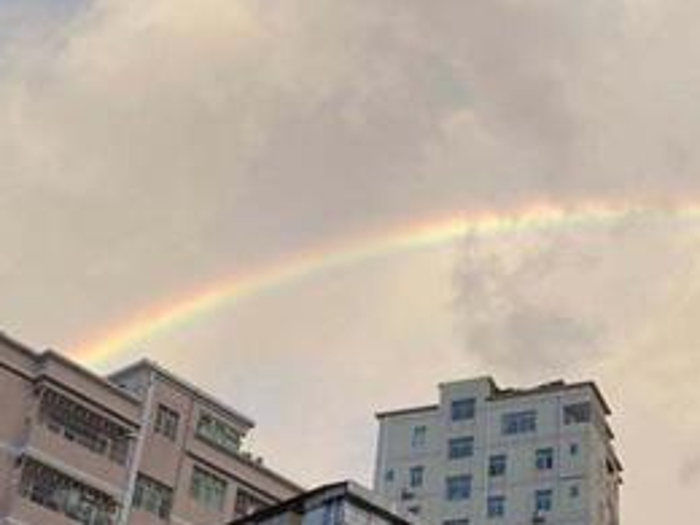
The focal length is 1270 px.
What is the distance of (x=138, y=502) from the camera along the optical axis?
54.2 m

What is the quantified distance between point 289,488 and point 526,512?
1758 centimetres

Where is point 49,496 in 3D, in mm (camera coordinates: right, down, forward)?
(-11821, 9363, 51409)

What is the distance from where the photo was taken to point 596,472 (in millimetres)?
72108

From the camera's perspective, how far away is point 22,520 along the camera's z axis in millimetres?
49933

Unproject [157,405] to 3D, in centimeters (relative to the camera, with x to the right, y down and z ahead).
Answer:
(-835, 632, 5663)

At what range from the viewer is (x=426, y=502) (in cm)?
7595

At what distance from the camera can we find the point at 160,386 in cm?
5703

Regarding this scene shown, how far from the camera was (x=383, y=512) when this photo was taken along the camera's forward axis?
36.7m

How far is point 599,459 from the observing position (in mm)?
72905

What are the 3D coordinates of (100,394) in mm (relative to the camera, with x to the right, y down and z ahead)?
(-10321, 5611, 54465)

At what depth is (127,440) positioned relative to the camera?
2165 inches

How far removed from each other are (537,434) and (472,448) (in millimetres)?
4294

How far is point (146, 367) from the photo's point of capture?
5749 centimetres
